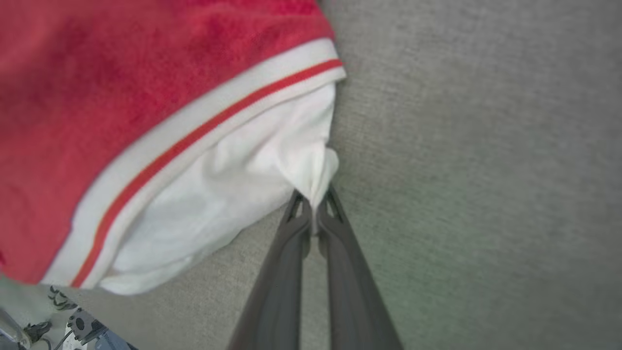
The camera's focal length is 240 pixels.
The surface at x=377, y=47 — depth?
4.0 in
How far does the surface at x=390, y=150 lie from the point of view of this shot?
4.1 in
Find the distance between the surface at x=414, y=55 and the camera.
3.9 in
